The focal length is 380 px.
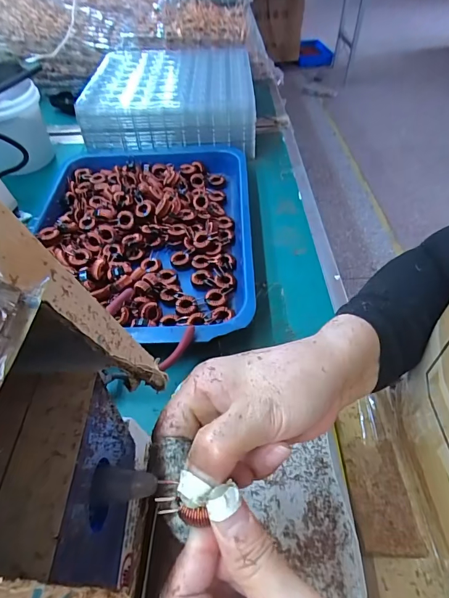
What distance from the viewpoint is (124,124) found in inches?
23.93

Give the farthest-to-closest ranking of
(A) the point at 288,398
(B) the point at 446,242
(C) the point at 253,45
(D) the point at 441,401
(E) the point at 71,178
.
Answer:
(C) the point at 253,45 > (E) the point at 71,178 > (B) the point at 446,242 > (D) the point at 441,401 > (A) the point at 288,398

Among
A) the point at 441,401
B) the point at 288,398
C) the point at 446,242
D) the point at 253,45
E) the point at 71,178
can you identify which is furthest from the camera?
the point at 253,45

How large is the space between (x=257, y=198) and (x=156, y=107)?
21.5 centimetres

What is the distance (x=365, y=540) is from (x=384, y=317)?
6.40 inches

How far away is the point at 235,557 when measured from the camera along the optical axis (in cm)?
16.8

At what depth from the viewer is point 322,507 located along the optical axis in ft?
0.964

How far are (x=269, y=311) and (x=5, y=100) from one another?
1.740 feet

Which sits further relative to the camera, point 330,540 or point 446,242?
point 446,242

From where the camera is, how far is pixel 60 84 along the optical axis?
86.4cm

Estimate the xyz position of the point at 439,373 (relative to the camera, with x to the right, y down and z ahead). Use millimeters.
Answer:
(150, 52, 264)

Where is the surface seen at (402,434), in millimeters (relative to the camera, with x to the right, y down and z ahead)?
(151, 115, 321)

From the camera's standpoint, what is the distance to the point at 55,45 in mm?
811

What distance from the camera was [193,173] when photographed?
0.596 meters

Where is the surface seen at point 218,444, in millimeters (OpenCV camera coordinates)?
(-3, 68, 177)

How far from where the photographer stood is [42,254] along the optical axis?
181 millimetres

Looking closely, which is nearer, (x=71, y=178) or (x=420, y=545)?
(x=420, y=545)

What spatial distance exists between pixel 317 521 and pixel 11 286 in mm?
272

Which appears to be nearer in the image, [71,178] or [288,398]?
[288,398]

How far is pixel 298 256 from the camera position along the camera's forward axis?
0.494 m

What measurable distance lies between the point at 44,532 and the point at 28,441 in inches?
1.55

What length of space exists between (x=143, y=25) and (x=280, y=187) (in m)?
0.558

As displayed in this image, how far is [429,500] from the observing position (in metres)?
0.274
